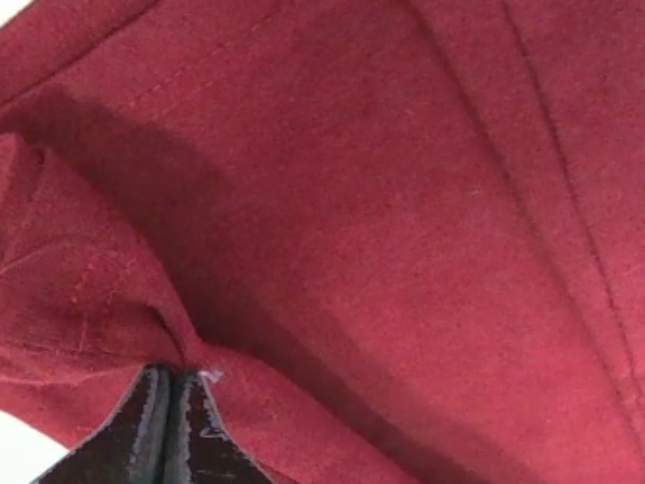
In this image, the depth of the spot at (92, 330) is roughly 0.156 meters.
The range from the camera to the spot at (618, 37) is 0.145 meters.
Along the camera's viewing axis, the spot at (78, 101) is 0.141 meters out.
